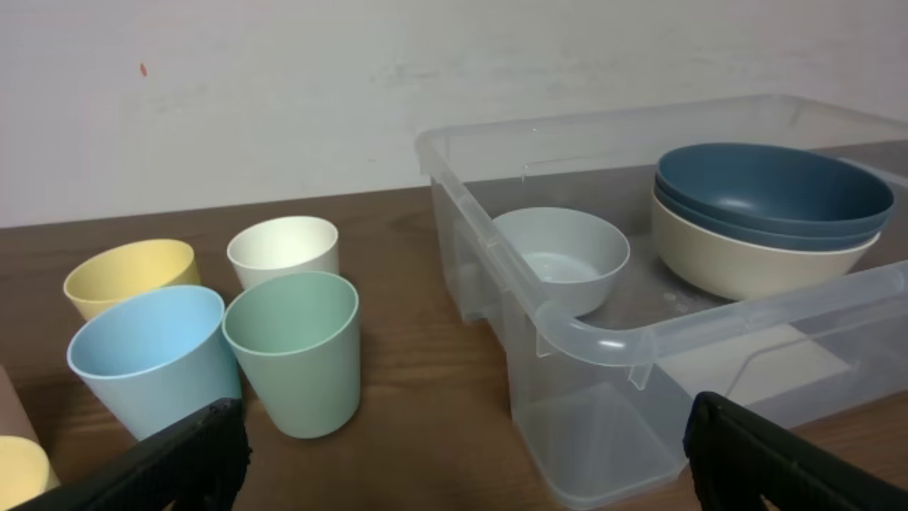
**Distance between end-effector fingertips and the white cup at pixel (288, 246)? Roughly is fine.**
12 inches

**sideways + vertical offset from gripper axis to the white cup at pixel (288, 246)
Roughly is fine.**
left by 5 inches; down by 3 inches

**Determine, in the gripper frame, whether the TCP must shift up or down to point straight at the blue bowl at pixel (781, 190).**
down

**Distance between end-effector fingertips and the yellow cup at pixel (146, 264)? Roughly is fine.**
13 inches

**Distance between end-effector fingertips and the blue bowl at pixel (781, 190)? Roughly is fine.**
18 inches

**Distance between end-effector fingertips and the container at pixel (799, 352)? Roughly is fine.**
8 inches

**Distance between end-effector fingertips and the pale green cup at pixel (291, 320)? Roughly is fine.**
9 inches

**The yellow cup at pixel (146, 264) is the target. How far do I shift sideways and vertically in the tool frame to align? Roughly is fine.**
left by 9 inches; down by 3 inches

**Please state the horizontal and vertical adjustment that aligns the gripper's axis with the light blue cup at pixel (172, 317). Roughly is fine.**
left by 7 inches; down by 4 inches

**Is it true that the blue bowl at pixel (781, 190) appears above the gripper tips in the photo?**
yes

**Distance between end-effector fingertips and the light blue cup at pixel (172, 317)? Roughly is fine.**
10 inches

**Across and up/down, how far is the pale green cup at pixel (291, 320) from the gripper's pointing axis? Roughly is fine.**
left by 4 inches; down by 4 inches

